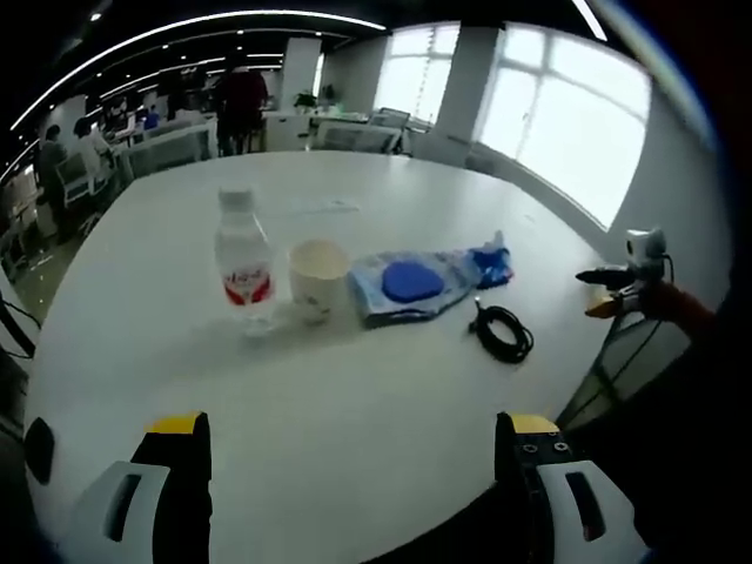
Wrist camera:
Q1. If the blue disc at column 408, row 281 had to go to where the paper cup at column 320, row 264 is, what would the move be in the camera's left/right, up/down and forward/back directions?
A1. 11.2 centimetres to the left; 1.4 centimetres up; 8.4 centimetres back.

Q2. In terms of width, is the paper cup at column 320, row 264 larger than 14 centimetres? (yes/no)
A2. No.

